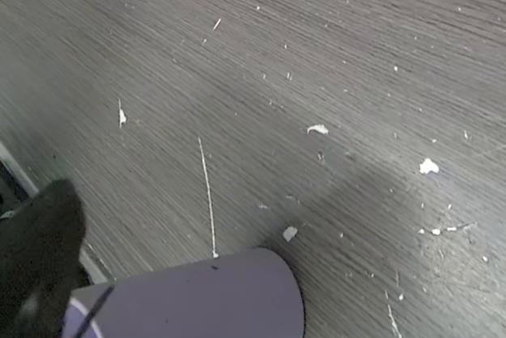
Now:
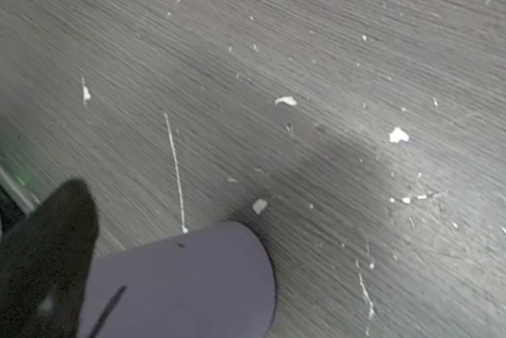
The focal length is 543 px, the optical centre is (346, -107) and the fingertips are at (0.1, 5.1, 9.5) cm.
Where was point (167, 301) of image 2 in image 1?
[196, 324]
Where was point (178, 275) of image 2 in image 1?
[207, 299]
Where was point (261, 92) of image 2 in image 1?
[293, 120]
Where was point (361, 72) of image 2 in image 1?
[392, 102]
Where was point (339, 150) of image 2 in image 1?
[369, 180]
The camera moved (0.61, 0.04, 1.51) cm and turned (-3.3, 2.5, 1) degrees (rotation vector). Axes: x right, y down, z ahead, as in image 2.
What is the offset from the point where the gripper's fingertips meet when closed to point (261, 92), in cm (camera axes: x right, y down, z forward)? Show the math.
Same point in image 1: (293, 120)
Lens distortion: small
Without the rotation = (293, 120) rotated by (3.3, -2.5, -1) degrees = (274, 86)
Shift in x = 274 - 261 = 13 px
Pixels from centre = 274 - 346 = -72 px
Depth = (focal length · move right - pixels from centre · move ahead) / shift = (543 · 0.61 - (-72) · 1.51) / 13 = (331.23 - (-108.72)) / 13 = 439.95 / 13 = 33.8 cm
Right of the camera ≈ -5.3 cm
Down from the camera ≈ 11.5 cm
From the fingertips = (right, down, depth) - fingertips = (-5.3, 11.5, 33.8) - (0.1, 5.1, 9.5) = (-5.4, 6.4, 24.3) cm
If I closed now, would that point be between the fingertips? no
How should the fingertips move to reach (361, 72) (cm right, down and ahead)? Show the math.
Same point in image 1: (392, 102)
Lens distortion: small
Without the rotation = (392, 102) rotated by (3.3, -2.5, -1) degrees = (371, 66)
Shift in x = 371 - 361 = 10 px
Pixels from centre = 371 - 346 = 25 px
Depth = (focal length · move right - pixels from centre · move ahead) / shift = (543 · 0.61 - 25 · 1.51) / 10 = (331.23 - 37.75) / 10 = 293.48 / 10 = 29.3 cm
Right of the camera ≈ 0.8 cm
Down from the camera ≈ 9.0 cm
From the fingertips = (right, down, depth) - fingertips = (0.8, 9.0, 29.3) - (0.1, 5.1, 9.5) = (0.7, 3.9, 19.8) cm
If I closed now, would that point be between the fingertips? no
